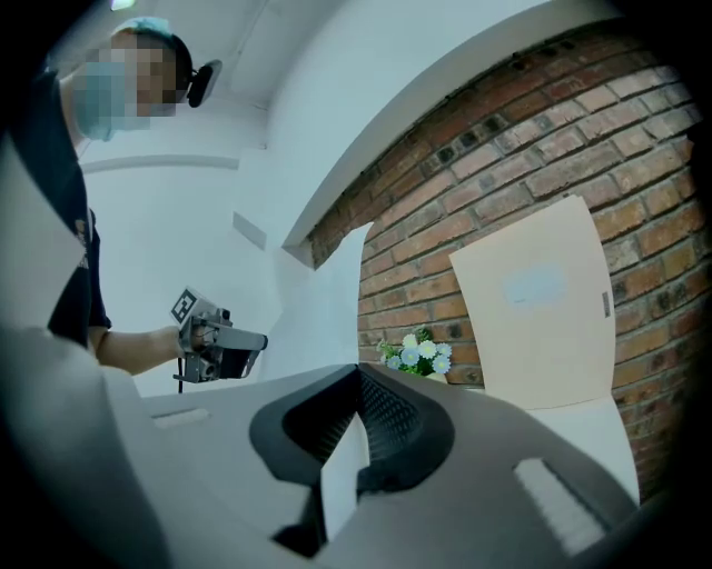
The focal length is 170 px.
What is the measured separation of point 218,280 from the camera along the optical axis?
663 mm

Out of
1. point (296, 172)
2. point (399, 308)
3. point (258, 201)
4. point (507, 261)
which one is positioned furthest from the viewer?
point (258, 201)

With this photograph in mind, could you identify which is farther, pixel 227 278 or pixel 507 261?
pixel 227 278

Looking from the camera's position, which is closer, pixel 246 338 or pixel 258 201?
pixel 246 338

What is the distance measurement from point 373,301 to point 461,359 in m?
0.31

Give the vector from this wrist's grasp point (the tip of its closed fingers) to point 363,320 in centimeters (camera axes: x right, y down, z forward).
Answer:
(2.0, 9.2, 49.7)

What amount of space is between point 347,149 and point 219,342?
1.644 ft

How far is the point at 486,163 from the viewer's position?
0.27 meters

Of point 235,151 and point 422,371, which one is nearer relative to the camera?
point 422,371

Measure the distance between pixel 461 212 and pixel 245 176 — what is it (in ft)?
3.49

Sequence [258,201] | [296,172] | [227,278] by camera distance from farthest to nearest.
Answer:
[258,201], [227,278], [296,172]

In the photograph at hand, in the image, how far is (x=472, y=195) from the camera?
30.4 cm

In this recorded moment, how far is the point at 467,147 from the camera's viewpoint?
0.28 meters

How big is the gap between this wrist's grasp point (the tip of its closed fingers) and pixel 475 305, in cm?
26.6

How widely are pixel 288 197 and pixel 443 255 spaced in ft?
2.14

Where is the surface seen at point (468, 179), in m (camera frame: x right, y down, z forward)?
(0.241, -0.225, 0.302)

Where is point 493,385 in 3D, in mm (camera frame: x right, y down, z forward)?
(252, 197, 238)

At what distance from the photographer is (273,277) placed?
0.73m

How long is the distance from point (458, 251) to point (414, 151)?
12.66 inches

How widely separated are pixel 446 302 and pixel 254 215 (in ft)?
2.98

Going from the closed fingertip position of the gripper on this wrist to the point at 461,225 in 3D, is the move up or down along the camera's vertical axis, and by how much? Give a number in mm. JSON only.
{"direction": "up", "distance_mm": 178}

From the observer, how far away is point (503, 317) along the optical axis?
0.23 m

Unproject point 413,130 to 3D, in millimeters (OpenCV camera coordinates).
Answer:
(151, -424, 370)

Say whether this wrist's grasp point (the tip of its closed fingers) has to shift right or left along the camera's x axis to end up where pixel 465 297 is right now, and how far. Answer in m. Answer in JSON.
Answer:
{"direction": "right", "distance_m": 0.202}

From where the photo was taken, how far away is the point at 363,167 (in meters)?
0.46

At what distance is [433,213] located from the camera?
37.9 cm

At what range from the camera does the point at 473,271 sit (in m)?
0.26
